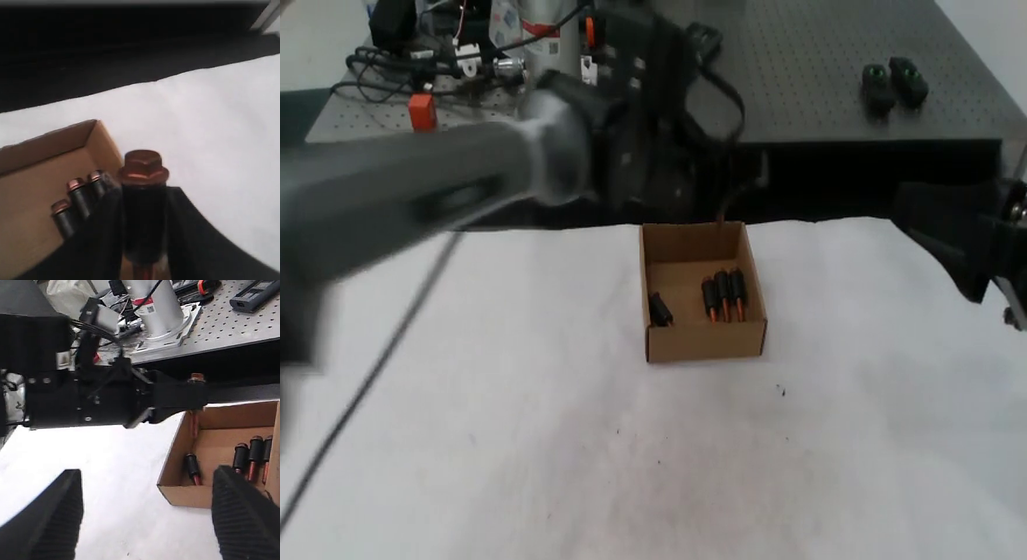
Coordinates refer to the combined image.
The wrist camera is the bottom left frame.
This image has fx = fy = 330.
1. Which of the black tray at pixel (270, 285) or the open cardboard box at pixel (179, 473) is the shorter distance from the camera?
The open cardboard box.
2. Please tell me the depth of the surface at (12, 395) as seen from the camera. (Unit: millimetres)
321 mm.
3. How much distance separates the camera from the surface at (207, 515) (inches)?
4.0 in.
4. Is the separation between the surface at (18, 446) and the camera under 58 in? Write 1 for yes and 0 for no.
1
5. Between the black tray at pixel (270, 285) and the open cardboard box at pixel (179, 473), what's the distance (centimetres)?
45.2 cm.
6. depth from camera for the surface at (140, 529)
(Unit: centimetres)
46.0 cm.
